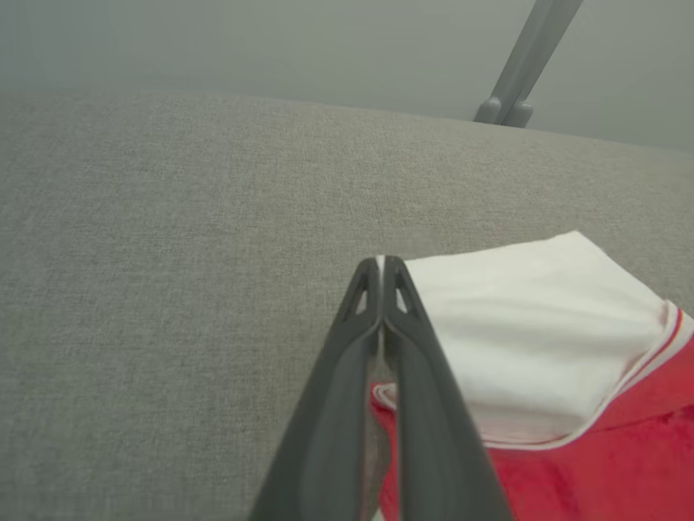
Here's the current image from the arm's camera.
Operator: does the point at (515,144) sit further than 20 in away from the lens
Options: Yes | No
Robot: No
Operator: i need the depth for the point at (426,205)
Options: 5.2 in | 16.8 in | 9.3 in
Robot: 9.3 in
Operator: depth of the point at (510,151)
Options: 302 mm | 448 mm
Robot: 302 mm
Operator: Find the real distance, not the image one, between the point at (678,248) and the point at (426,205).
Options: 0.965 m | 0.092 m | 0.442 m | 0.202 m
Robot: 0.202 m
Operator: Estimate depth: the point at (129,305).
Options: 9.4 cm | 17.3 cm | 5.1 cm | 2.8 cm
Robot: 17.3 cm
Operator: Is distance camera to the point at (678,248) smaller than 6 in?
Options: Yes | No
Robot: No
